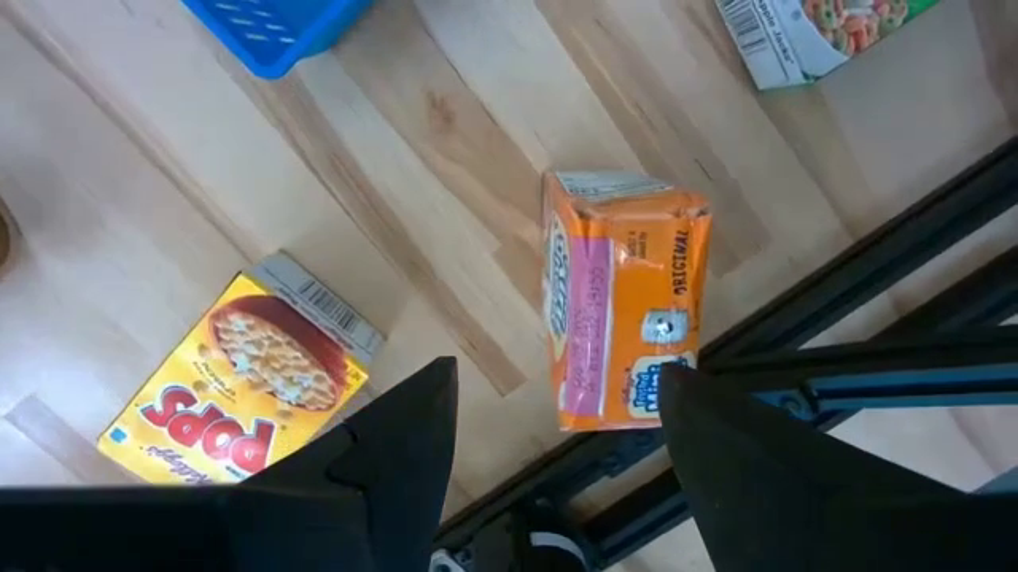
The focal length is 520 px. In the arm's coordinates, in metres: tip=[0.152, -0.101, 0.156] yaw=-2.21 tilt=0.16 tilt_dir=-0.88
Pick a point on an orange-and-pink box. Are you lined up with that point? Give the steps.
Orange-and-pink box: at (617, 302)
Going straight down, the gripper lands at: (522, 267)
Gap right in the picture ≈ 0.020 m
Gap up in the picture ≈ 0.009 m, ignoring height (the point only appears below the landing spot because of the viewpoint)
Picture right, in the arm's axes = (cos(yaw), sin(yaw)) = (cos(-2.21), sin(-2.21)) = (-0.597, -0.803)
Picture up, in the arm's axes = (-sin(yaw), cos(yaw)) = (0.803, -0.597)
Move = gap right × picture right + gap up × picture up = 0.020 × (-0.597, -0.803) + 0.009 × (0.803, -0.597) = (-0.005, -0.021) m
Goal = tip + move = (0.152, -0.101) + (-0.005, -0.021) = (0.147, -0.122) m
Length of the move = √((-0.005)² + (-0.021)²) = 0.022 m
Lined up (within 0.02 m)? 0.022 ≥ 0.02, so no
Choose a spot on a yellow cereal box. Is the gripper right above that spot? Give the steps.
Yellow cereal box: at (239, 390)
Going straight down, the gripper lands at: (522, 267)
Gap right in the picture ≈ -0.131 m
Gap up in the picture ≈ -0.050 m
Picture right, in the arm's axes = (cos(yaw), sin(yaw)) = (cos(-2.21), sin(-2.21)) = (-0.597, -0.803)
Picture up, in the arm's axes = (-sin(yaw), cos(yaw)) = (0.803, -0.597)
Move = gap right × picture right + gap up × picture up = -0.131 × (-0.597, -0.803) + (-0.050) × (0.803, -0.597) = (0.038, 0.135) m
Goal = tip + move = (0.152, -0.101) + (0.038, 0.135) = (0.190, 0.034) m
Length of the move = √(0.038² + 0.135²) = 0.140 m
Lined up (within 0.02 m)? 0.140 ≥ 0.02, so no
